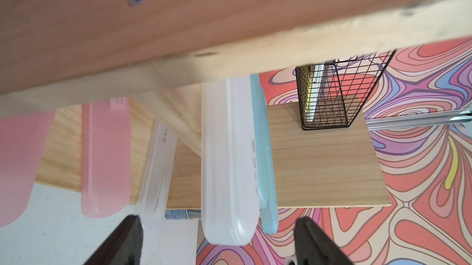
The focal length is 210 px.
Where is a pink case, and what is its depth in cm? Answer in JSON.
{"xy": [110, 138], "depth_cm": 30.5}
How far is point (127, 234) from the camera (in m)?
0.085
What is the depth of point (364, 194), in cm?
35.5
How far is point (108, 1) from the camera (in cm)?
9.6
